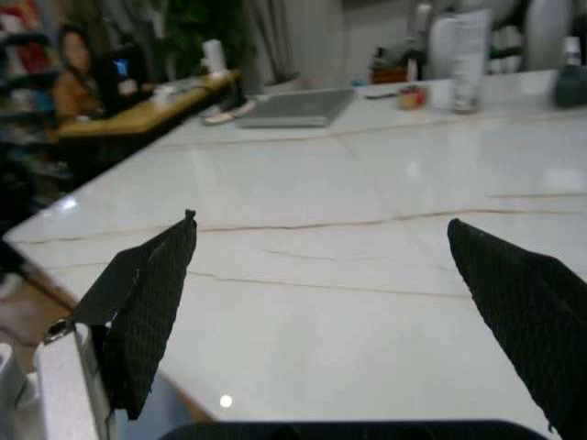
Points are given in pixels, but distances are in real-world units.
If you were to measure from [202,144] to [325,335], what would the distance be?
64.2cm

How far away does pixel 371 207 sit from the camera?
402mm

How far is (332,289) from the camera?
1.024 ft

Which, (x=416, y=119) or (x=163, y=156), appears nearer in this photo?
(x=416, y=119)

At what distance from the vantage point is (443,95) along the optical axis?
63.8cm

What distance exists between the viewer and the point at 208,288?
361 mm

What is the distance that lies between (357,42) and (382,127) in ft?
7.074

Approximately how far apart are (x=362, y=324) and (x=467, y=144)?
32.5cm

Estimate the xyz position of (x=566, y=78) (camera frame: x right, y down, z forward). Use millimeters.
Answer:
(458, -178, 489)

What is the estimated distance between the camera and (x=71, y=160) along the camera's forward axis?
1847 millimetres

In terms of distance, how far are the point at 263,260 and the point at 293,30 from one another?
108.98 inches

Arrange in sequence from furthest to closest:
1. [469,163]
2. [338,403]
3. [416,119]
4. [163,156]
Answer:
[163,156]
[416,119]
[469,163]
[338,403]

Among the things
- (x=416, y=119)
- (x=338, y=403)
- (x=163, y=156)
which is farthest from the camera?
(x=163, y=156)

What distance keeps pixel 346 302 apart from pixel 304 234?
0.117 meters

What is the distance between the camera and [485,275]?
0.097m

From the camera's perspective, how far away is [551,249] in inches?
11.03

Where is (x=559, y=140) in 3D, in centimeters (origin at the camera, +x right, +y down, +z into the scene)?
(37.4, -8.5, 40.8)

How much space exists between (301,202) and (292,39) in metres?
2.682

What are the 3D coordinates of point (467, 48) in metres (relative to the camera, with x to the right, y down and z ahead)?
(0.318, -0.234, 0.529)

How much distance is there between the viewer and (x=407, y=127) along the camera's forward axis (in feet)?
1.845

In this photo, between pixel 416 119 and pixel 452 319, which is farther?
pixel 416 119

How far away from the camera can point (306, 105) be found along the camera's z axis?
2.537 feet
